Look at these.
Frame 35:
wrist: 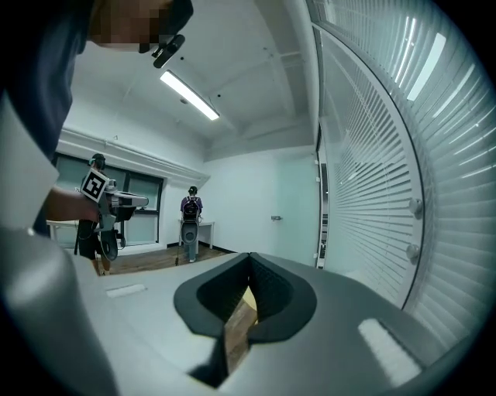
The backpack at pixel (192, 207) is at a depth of 2.09 m.
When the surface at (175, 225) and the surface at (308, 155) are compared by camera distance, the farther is the surface at (175, 225).
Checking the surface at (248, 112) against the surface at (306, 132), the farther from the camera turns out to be the surface at (248, 112).
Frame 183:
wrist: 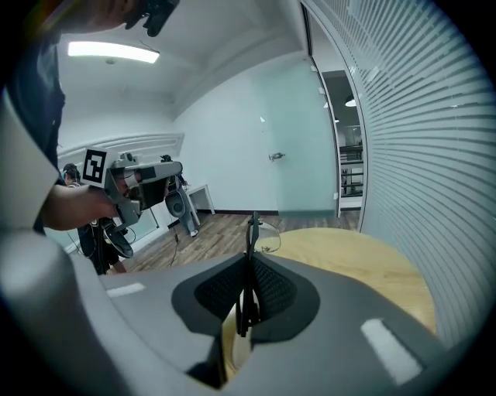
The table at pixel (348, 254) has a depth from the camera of 0.26 m.
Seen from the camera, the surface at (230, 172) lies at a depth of 2.07 m.
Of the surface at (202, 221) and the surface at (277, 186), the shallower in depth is the surface at (277, 186).
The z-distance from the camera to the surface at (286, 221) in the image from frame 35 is 2.11 m.
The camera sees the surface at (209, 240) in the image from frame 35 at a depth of 2.94 m.
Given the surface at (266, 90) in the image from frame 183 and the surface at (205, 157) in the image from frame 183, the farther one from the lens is the surface at (205, 157) in the image from frame 183.
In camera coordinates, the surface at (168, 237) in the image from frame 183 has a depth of 2.04 m.
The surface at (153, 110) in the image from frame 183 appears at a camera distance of 1.83 m.
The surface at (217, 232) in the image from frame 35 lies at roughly 2.87 m from the camera.
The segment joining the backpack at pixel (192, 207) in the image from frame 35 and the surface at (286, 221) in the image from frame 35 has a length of 1.82 m.
